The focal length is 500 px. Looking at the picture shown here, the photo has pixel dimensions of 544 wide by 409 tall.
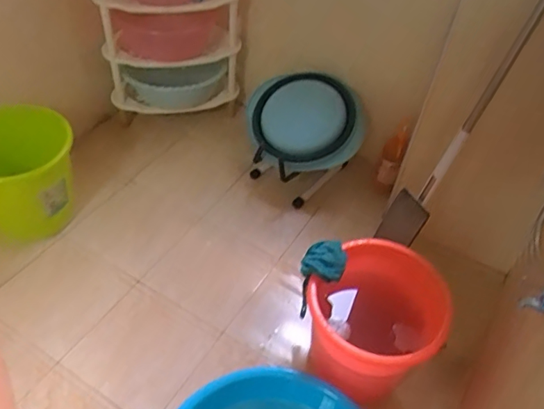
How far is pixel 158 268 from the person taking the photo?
58.48 inches

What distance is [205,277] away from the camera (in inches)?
58.84

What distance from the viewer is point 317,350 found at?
3.786ft

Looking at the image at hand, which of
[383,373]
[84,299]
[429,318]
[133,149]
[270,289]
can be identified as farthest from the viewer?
[133,149]

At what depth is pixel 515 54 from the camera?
46.77 inches

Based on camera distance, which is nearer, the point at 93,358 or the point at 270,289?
the point at 93,358

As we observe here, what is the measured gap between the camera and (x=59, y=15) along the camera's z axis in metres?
1.487

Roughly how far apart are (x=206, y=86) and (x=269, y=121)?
287 millimetres

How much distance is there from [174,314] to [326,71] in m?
1.026

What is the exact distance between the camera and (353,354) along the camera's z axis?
1.040m

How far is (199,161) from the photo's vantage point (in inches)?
69.32

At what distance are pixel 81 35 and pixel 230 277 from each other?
0.859 meters

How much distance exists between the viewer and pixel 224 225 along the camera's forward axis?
163.6 centimetres

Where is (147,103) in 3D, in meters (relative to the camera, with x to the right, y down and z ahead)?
(-0.439, -0.355, 1.772)

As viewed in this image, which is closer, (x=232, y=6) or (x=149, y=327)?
(x=149, y=327)

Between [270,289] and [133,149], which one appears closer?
[270,289]

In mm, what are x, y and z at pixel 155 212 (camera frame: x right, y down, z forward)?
(-380, 26, 1636)

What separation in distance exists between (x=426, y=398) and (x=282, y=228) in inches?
26.15

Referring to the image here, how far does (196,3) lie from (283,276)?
2.833ft

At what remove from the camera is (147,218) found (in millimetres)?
1619

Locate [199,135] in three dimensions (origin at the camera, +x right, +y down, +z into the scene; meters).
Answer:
(-0.259, -0.245, 1.796)

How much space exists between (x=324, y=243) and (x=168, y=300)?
513 millimetres

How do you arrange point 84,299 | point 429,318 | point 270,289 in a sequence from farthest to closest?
point 270,289, point 84,299, point 429,318
